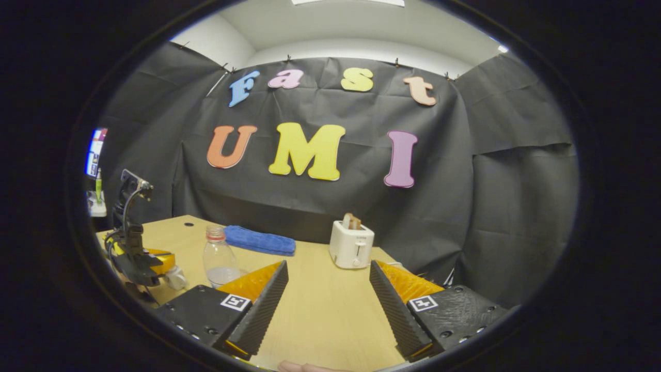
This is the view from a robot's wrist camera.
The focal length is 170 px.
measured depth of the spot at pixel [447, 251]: 62 centimeters.
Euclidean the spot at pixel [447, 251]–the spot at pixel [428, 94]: 102 centimeters.
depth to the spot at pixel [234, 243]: 56 centimeters.
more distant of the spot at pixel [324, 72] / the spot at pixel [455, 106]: The spot at pixel [324, 72].
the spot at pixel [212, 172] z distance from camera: 82 centimeters.
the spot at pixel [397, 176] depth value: 73 centimeters.
